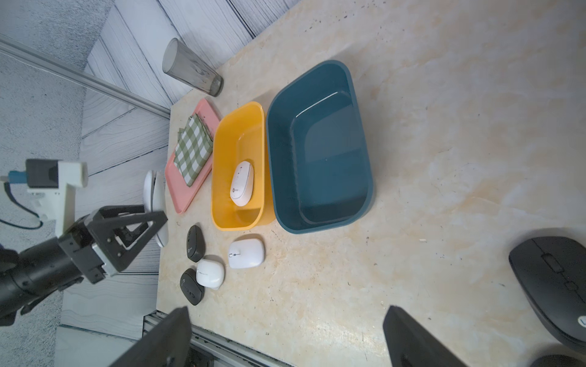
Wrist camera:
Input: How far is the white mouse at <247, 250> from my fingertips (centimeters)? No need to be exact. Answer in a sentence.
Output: The white mouse at <247, 250> is located 36 centimeters from the end effector's fingertips.
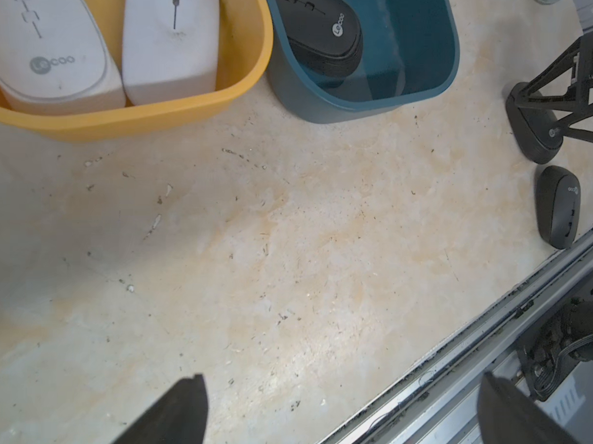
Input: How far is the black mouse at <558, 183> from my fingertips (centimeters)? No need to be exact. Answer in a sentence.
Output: The black mouse at <558, 183> is located 42 centimeters from the end effector's fingertips.
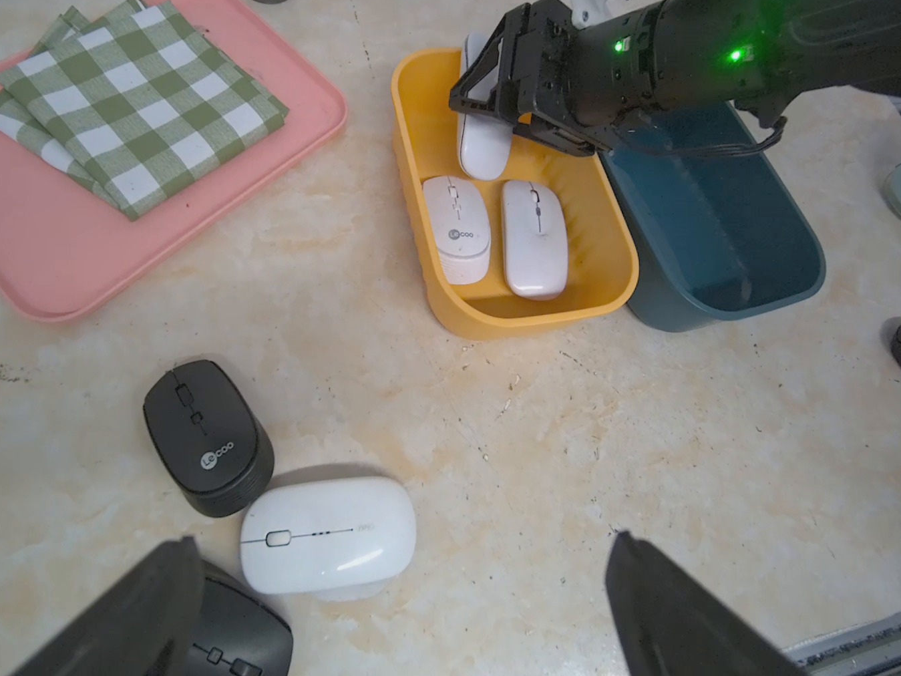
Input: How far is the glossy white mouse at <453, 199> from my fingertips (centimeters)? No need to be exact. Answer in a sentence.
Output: The glossy white mouse at <453, 199> is located 31 centimeters from the end effector's fingertips.
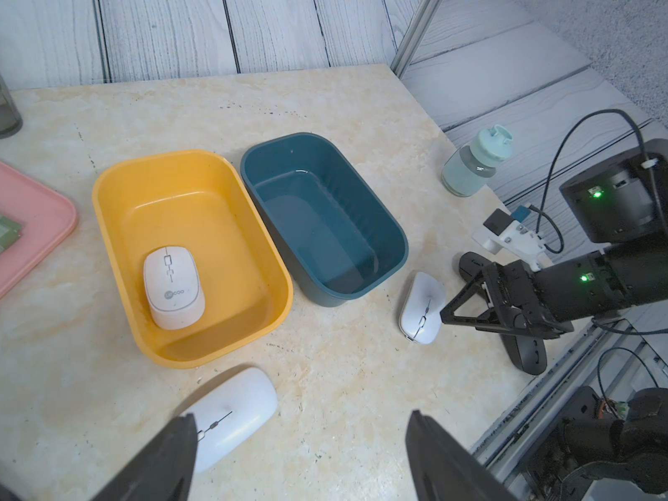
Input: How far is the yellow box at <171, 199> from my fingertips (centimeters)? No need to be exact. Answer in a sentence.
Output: The yellow box at <171, 199> is located 36 centimeters from the end effector's fingertips.
